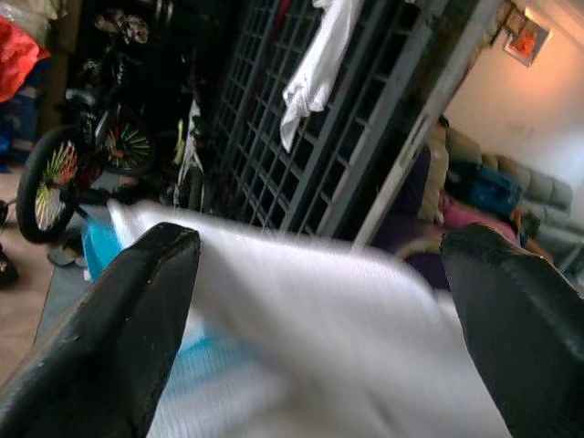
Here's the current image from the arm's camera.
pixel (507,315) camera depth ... 7.3 cm
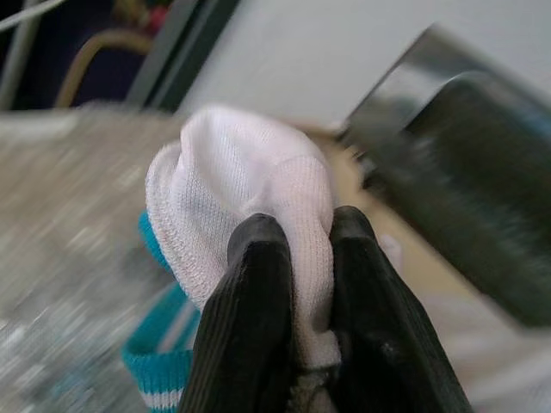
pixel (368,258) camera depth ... 6.7 cm
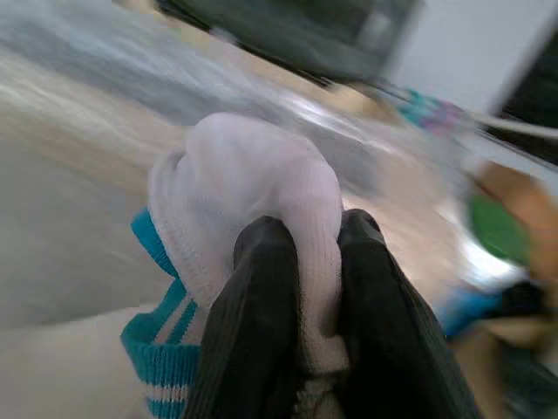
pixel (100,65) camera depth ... 27.7 cm
